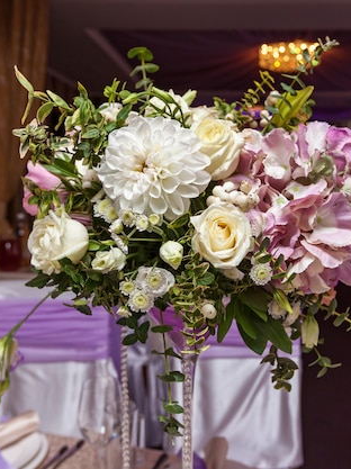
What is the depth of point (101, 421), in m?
0.93
